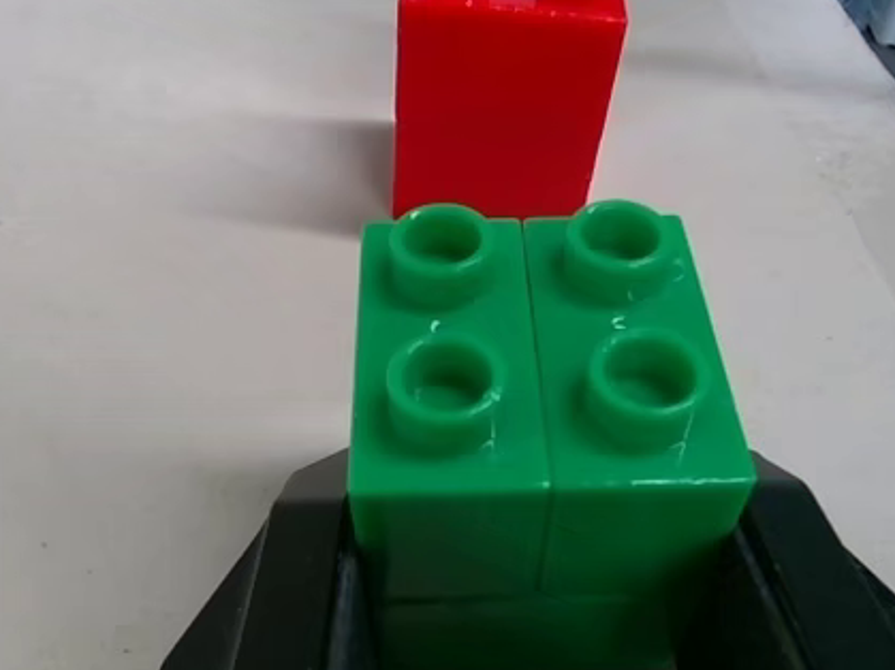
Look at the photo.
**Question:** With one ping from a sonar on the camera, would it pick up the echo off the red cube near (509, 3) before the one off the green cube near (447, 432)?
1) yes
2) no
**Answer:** 2

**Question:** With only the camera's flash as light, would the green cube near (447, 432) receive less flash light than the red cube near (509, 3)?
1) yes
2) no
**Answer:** 2

